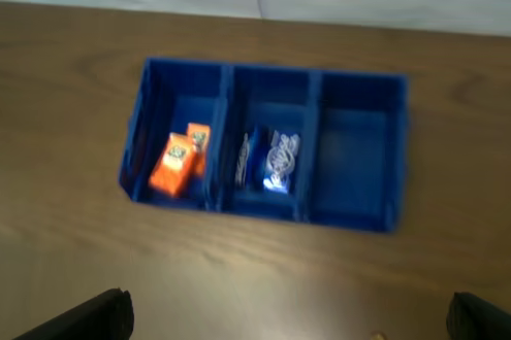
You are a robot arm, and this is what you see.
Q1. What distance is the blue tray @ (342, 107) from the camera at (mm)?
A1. 431

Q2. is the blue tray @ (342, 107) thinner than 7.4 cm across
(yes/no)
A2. no

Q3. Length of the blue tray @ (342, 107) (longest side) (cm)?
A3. 29.0

